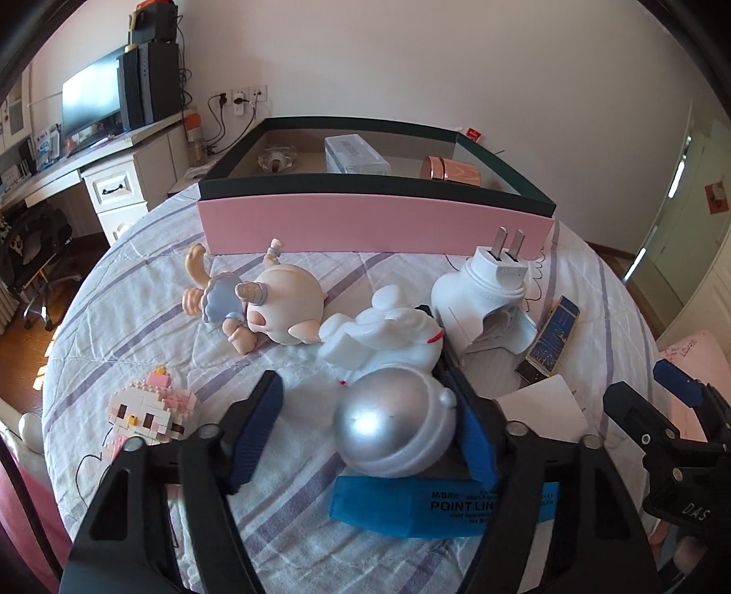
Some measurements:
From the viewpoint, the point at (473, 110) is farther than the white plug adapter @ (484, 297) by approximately 98.2 cm.
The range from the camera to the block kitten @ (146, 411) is 8.2 cm.
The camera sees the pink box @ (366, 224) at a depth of 19.0 cm.
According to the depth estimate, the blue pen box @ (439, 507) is 8.0 cm from the camera.
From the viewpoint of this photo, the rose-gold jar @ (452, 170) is 23.7 cm away.
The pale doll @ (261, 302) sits 12.2 cm from the camera.
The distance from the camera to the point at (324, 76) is 96.0 cm.
